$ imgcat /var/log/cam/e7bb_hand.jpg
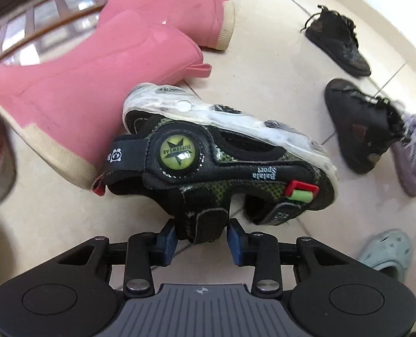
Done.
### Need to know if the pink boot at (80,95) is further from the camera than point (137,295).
yes

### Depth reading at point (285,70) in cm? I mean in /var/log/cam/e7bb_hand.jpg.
31 cm

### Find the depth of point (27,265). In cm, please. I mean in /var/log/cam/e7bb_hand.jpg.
15 cm

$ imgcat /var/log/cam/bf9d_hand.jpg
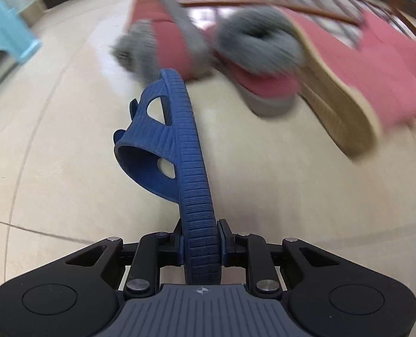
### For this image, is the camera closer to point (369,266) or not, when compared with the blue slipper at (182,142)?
no

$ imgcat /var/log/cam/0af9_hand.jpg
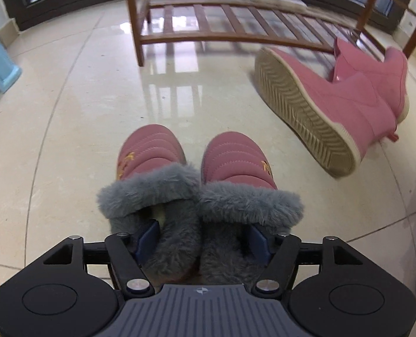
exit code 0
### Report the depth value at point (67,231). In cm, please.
23 cm

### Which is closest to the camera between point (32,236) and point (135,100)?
point (32,236)

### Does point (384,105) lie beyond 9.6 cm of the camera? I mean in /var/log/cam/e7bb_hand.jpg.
yes

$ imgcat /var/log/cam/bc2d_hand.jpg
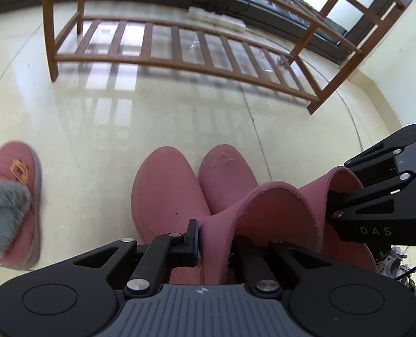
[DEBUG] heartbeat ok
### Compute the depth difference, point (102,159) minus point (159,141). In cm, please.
-5 cm

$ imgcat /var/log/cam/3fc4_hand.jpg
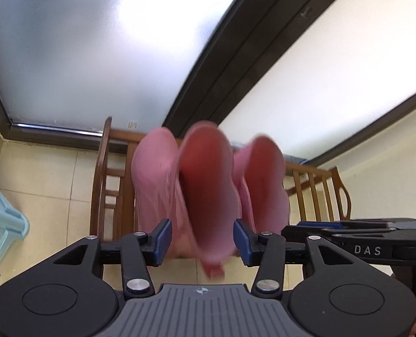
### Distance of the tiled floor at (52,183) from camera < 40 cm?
no

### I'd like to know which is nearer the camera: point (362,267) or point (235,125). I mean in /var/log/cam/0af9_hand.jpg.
point (362,267)

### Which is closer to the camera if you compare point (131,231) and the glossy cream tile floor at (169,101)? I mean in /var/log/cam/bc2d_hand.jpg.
point (131,231)

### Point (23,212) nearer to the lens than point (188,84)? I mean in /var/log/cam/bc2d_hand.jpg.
yes

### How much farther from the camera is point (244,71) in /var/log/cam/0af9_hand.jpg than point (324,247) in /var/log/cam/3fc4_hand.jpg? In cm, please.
30 cm

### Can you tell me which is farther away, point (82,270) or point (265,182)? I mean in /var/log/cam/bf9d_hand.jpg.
point (265,182)

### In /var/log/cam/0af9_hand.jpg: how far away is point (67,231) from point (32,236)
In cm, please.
6 cm

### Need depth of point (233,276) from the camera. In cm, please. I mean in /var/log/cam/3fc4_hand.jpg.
107 cm

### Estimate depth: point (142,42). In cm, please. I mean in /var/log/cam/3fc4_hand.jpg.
54 cm

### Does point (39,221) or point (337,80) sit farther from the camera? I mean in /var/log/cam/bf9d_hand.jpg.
point (39,221)

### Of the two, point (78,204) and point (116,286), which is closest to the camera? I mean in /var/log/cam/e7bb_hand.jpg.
point (116,286)

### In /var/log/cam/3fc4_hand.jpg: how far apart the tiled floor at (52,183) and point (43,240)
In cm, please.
27 cm

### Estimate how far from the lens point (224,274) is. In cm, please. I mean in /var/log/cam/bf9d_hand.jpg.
18 cm

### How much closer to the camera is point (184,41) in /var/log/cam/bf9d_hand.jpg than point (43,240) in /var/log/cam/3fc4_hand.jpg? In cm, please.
50 cm

